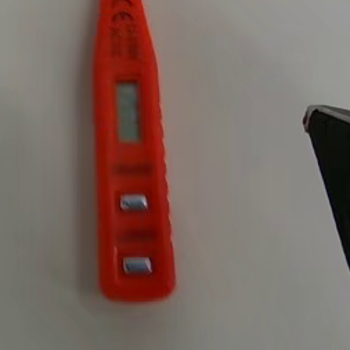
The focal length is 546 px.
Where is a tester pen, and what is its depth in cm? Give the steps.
Pixel: (127, 130)
Opposite edges: (94, 94), (157, 92)
Size in pixels = √((157 − 94)² + (94 − 92)²) = 63 px
Real size ≈ 1.6 cm
Depth = focal length × real size ÷ size in pixels = 546 × 1.6 ÷ 63 = 13.9 cm
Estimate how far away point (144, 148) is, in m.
0.13
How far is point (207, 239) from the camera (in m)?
0.13
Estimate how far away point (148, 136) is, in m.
0.14
